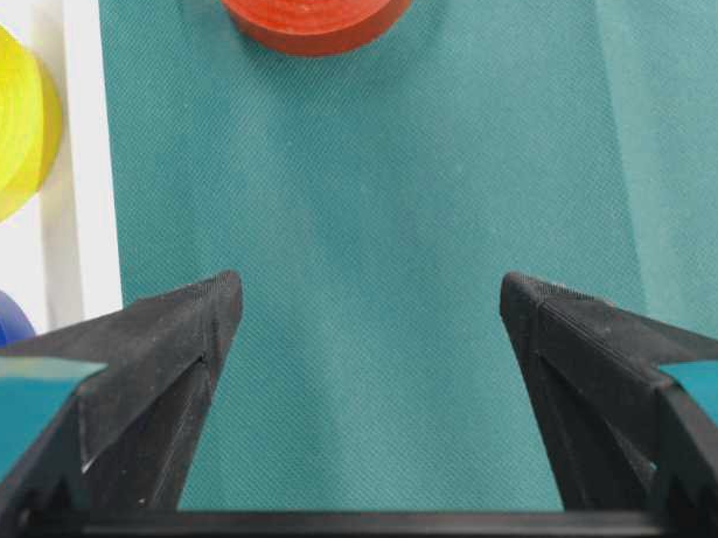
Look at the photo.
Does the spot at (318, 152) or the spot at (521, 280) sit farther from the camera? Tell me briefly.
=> The spot at (318, 152).
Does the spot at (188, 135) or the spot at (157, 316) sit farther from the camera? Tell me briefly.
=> The spot at (188, 135).
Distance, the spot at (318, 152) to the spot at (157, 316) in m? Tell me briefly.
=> About 0.13 meters apart.
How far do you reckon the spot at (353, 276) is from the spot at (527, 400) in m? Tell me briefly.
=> Estimated: 0.07 meters.
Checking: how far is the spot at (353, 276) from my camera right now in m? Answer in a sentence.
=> It's about 0.24 meters away.
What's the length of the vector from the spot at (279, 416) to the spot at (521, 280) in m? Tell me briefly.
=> Roughly 0.11 meters in a straight line.
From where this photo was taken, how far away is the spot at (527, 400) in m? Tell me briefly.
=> 0.23 meters from the camera.
